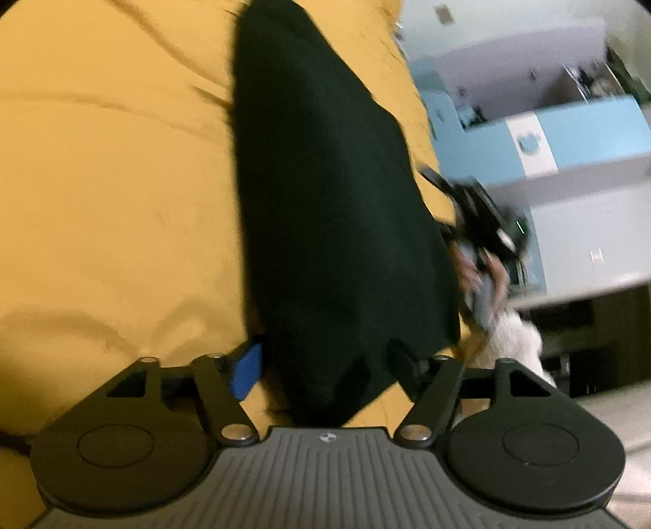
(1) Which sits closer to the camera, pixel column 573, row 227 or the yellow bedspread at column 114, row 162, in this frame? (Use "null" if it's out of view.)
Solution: The yellow bedspread at column 114, row 162
